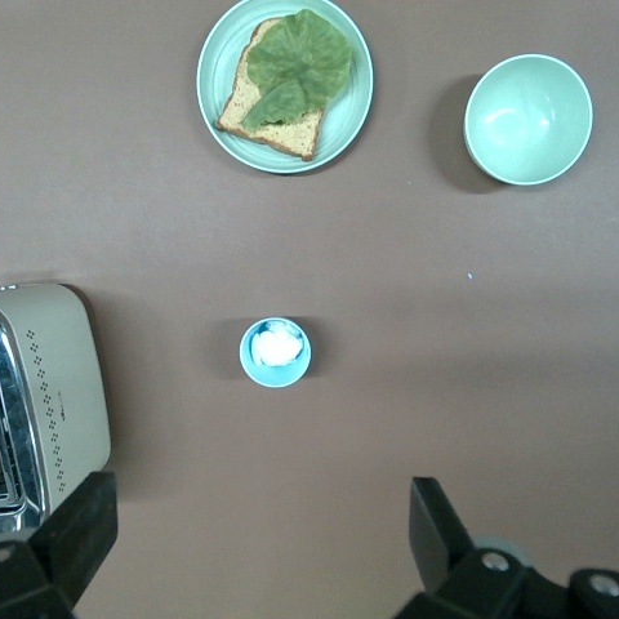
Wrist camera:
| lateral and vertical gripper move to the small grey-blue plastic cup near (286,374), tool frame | 0.1 centimetres left, 4.5 centimetres down |
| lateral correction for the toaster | 25.7 centimetres left |
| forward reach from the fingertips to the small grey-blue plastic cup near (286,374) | 42.2 centimetres |
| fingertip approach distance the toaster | 28.9 centimetres |
